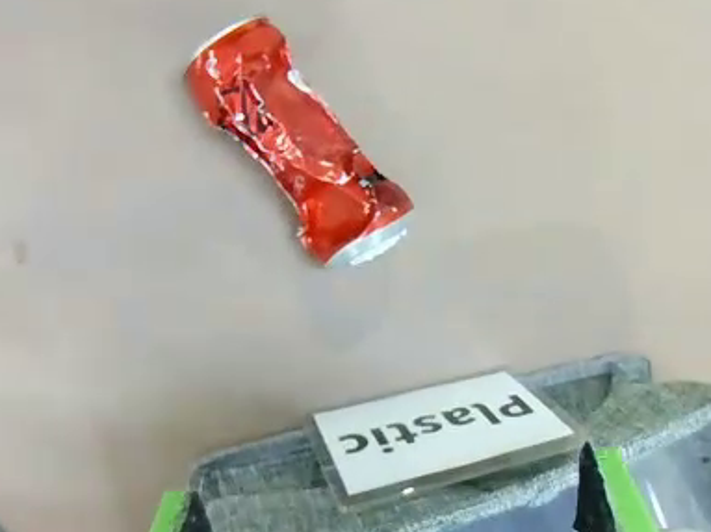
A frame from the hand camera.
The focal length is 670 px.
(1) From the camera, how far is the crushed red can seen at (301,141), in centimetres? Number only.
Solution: 30.4
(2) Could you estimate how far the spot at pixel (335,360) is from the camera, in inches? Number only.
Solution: 13.4
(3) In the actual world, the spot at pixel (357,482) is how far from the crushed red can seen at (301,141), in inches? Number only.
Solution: 6.0
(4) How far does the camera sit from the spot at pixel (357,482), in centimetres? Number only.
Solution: 26.8
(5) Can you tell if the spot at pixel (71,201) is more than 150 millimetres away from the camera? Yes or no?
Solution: yes
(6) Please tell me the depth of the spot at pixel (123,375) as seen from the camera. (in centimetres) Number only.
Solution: 31.4
